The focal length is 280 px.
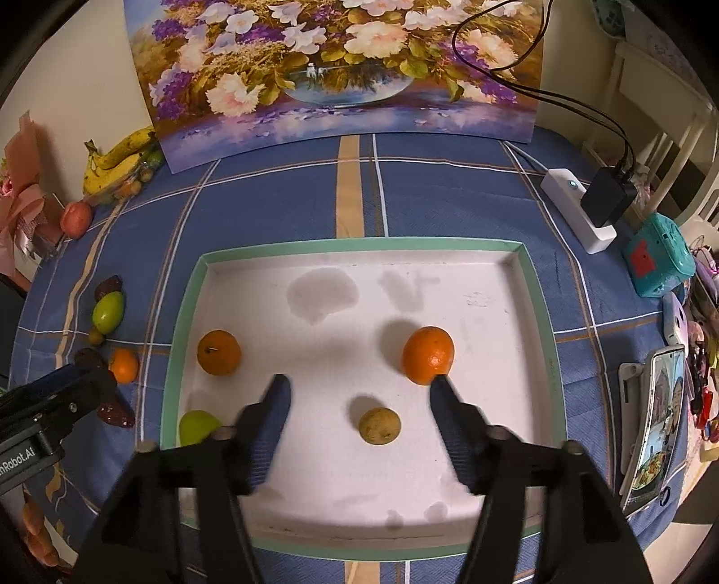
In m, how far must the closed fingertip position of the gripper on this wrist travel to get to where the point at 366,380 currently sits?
0.064

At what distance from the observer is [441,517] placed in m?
0.144

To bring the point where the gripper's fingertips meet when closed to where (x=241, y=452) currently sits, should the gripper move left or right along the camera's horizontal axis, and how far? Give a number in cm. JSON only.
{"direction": "left", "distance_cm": 3.5}

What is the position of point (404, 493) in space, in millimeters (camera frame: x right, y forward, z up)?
(31, 155, -125)

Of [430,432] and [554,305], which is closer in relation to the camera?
[430,432]

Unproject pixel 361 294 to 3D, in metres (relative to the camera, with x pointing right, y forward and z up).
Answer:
(0.003, 0.221, 0.011)

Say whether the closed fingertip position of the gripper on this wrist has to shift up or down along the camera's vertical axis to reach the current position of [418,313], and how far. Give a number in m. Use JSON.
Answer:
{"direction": "up", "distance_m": 0.033}

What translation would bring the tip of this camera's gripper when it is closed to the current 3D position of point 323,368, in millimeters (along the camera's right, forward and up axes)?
(-26, 68, -7)

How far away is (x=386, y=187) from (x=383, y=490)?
0.898 feet

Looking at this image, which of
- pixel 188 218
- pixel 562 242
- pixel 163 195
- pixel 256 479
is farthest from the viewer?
pixel 163 195

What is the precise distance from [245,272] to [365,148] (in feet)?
0.709

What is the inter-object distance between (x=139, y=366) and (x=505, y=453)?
29.7 cm

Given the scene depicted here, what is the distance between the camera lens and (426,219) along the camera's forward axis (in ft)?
0.807

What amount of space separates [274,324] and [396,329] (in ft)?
0.316

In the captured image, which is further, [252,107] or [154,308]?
[252,107]

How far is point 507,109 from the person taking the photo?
273 mm

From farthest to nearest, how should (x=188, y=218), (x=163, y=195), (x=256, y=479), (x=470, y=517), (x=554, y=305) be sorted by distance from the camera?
(x=163, y=195), (x=188, y=218), (x=554, y=305), (x=470, y=517), (x=256, y=479)

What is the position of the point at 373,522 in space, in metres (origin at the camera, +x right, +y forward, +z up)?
(0.010, 0.147, -0.147)

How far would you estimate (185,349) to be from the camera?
195mm

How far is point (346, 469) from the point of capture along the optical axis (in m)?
0.165

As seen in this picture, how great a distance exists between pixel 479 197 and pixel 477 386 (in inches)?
7.78

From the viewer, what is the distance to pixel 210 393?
0.631 feet

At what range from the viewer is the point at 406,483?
158 millimetres

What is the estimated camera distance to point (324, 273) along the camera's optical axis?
23.1 cm

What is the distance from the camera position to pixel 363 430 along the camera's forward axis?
0.160m

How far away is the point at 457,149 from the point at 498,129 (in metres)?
0.090

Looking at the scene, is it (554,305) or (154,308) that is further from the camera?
(154,308)
